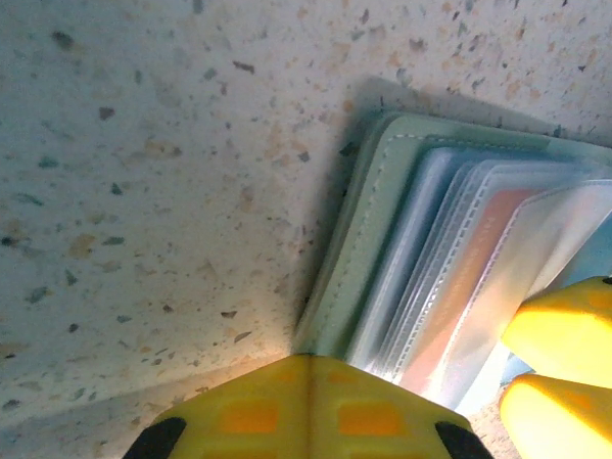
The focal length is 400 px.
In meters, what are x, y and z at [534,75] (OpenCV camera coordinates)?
(0.050, -0.034, 0.087)

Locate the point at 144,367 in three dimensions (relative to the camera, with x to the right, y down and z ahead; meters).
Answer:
(-0.029, 0.025, 0.071)

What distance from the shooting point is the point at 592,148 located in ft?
0.366

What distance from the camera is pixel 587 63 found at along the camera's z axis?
9.5 cm

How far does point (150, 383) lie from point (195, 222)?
34 mm

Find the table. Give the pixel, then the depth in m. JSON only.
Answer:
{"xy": [131, 140], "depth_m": 0.051}

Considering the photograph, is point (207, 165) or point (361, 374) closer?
point (207, 165)

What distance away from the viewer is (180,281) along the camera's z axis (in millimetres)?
66

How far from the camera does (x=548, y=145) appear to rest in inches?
3.93

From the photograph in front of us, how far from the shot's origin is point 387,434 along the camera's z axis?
0.063 m

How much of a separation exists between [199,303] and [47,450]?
0.037 metres

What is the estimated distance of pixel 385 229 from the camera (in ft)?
0.253

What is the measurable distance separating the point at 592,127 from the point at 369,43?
0.085 m

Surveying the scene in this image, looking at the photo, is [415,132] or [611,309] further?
[611,309]

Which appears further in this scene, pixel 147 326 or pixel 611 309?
pixel 611 309

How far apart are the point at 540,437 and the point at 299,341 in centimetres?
6.6

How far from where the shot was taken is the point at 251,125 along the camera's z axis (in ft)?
0.193

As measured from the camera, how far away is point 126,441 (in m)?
0.078
